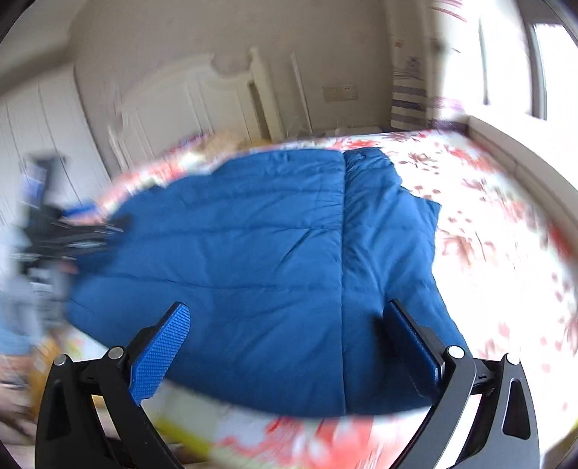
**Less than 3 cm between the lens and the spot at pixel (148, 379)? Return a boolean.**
False

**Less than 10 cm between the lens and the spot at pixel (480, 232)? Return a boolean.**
False

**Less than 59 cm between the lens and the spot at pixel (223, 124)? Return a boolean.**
False

